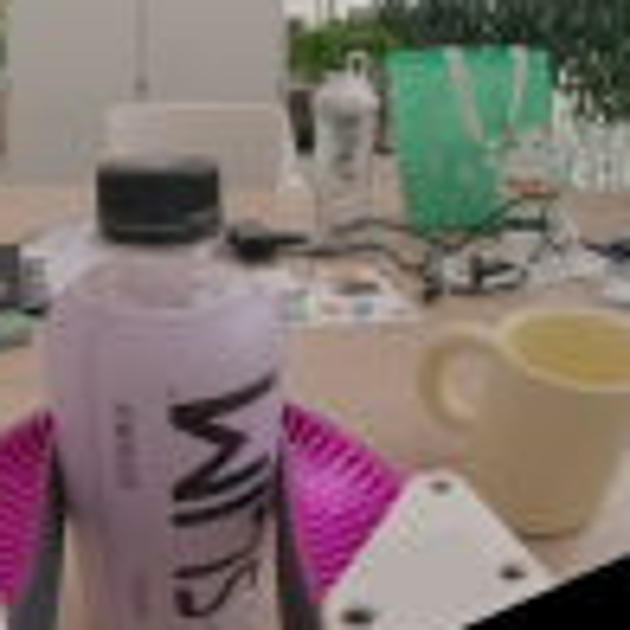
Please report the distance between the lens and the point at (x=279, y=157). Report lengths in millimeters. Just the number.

1121

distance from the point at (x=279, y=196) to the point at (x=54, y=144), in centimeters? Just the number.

224.4

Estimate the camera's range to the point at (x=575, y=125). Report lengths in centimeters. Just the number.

313.8

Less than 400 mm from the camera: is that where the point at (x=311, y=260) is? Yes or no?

no

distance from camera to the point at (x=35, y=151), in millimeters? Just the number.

2671

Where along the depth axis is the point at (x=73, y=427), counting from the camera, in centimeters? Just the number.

10.9

